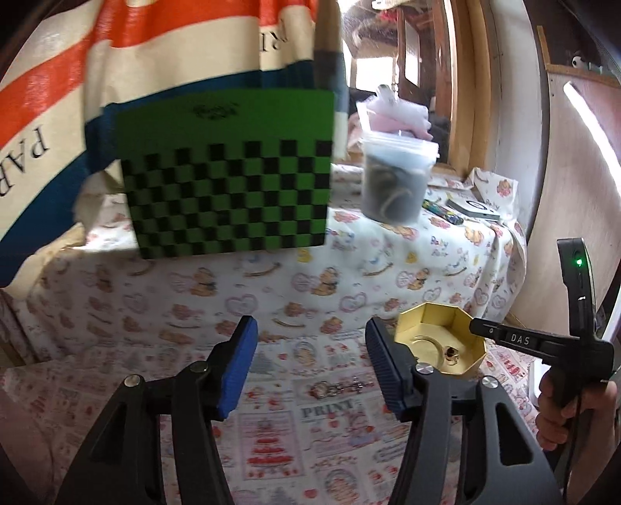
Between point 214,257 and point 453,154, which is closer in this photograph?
point 214,257

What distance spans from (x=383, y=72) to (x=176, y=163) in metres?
1.693

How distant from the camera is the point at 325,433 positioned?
0.610 ft

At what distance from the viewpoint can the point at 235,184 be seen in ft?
0.551

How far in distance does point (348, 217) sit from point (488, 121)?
0.383 meters

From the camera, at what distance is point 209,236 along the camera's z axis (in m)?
0.186

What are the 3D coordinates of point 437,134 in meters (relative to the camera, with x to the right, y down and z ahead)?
(0.286, -0.277, 0.421)

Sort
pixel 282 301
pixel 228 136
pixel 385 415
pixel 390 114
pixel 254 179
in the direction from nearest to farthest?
pixel 228 136, pixel 254 179, pixel 385 415, pixel 282 301, pixel 390 114

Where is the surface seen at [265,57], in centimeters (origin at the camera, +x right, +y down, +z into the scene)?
(-5.6, -25.7, 21.9)

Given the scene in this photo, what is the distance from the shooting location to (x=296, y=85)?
0.223 meters

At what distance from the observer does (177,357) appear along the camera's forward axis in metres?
0.247

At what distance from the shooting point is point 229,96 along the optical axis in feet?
0.429

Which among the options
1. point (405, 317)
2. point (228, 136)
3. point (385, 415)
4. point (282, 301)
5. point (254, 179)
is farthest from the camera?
point (405, 317)

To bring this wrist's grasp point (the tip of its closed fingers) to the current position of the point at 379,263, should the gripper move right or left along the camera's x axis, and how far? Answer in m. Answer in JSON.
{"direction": "right", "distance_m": 0.082}

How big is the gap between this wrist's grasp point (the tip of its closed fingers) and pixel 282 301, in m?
0.139

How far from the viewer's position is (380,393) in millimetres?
225

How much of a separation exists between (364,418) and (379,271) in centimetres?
16.7

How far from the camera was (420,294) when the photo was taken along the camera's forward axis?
1.029ft

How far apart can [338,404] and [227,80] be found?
379 mm

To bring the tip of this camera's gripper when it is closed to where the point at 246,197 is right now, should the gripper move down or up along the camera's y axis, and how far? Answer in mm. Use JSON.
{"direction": "up", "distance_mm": 83}

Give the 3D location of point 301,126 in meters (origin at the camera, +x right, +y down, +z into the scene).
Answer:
(-0.006, -0.097, 0.155)

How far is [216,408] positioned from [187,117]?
6.82 inches

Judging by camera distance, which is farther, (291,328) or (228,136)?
(291,328)

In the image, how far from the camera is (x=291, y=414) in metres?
0.203

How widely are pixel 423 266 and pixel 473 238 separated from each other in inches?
3.64

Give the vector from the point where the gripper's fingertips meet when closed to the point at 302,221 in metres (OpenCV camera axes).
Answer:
(-0.005, -0.067, 0.067)

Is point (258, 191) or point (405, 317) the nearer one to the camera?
point (258, 191)
